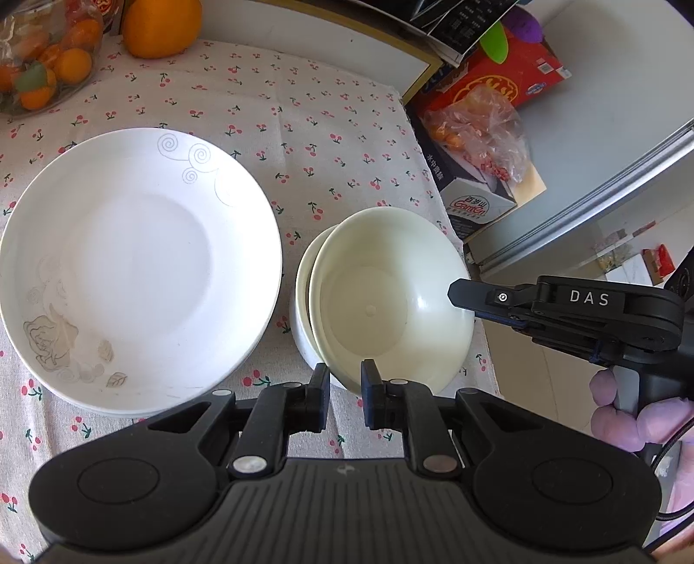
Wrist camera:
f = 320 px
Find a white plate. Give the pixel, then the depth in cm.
(130,269), 16.4 centimeters
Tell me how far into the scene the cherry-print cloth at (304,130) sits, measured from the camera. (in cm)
29.4 centimeters
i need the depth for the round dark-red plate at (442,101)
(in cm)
not in the image
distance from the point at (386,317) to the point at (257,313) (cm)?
7.8 centimeters
